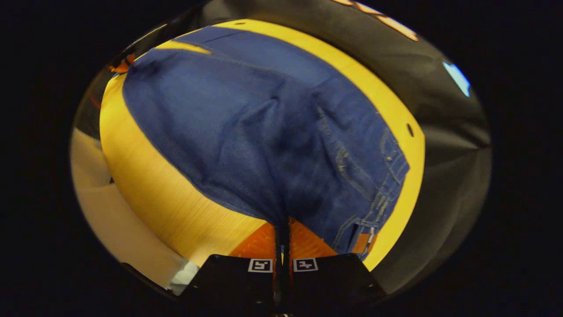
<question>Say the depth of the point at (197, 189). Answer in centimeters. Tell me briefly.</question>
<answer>Roughly 14.8 cm.</answer>
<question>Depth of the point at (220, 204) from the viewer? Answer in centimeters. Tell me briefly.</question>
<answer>About 15.0 cm.</answer>
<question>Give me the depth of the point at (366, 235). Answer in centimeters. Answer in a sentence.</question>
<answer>The camera is 18.0 cm from the point at (366, 235).</answer>
